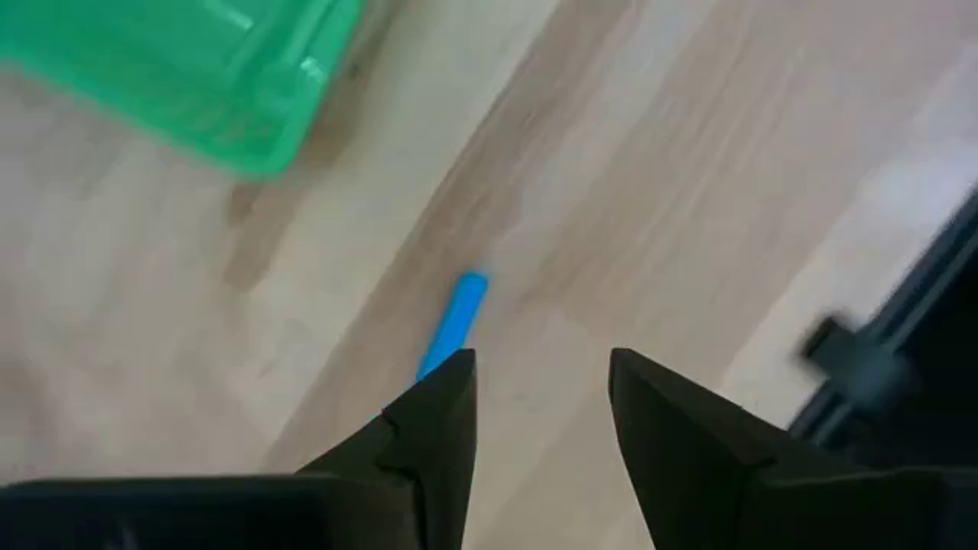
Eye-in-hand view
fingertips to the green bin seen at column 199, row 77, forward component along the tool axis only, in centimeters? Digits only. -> 7.2
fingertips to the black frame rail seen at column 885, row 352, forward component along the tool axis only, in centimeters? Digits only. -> 9.5
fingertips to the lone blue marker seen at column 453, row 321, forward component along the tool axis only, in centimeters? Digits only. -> 6.9
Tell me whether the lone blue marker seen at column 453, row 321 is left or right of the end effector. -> left
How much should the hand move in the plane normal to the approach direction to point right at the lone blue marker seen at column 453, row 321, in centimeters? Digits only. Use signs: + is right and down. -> (-2.5, +2.1)
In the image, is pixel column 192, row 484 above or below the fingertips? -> below
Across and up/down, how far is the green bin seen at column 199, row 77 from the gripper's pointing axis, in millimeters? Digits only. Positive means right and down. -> (-104, -63)
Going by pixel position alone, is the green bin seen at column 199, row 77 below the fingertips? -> no
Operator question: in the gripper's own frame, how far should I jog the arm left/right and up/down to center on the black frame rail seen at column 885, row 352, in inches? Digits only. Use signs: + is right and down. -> (+6.4, +1.9)
